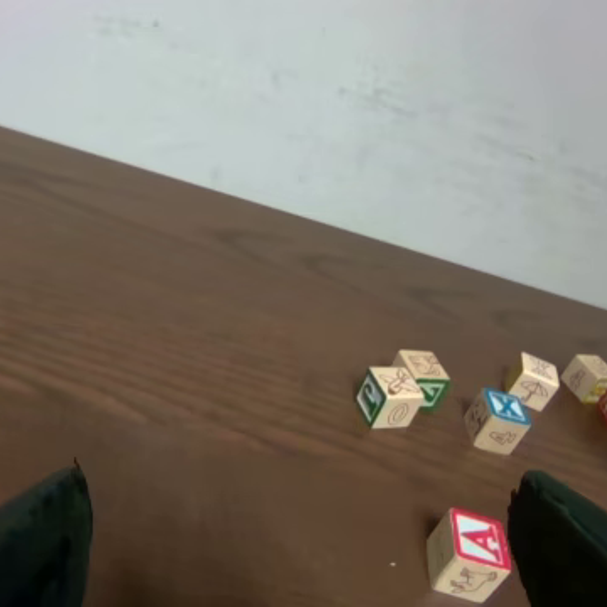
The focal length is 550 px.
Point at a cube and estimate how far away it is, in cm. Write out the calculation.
Pixel: (531, 381)
Edge pixels: (515, 369), (553, 394)
Size in pixels = sqrt((553 - 515)^2 + (394 - 369)^2) = 45 px
Real size: about 3.4 cm
Distance = focal length * real size / size in pixels = 550 * 3.4 / 45 = 41.6 cm
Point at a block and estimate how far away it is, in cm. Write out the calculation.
Pixel: (494, 420)
Edge pixels: (480, 447), (513, 397)
Size in pixels = sqrt((513 - 480)^2 + (447 - 397)^2) = 60 px
Real size: about 4.2 cm
Distance = focal length * real size / size in pixels = 550 * 4.2 / 60 = 38.5 cm
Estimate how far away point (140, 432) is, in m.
0.302
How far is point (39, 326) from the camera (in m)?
0.344
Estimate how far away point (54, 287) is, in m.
0.380
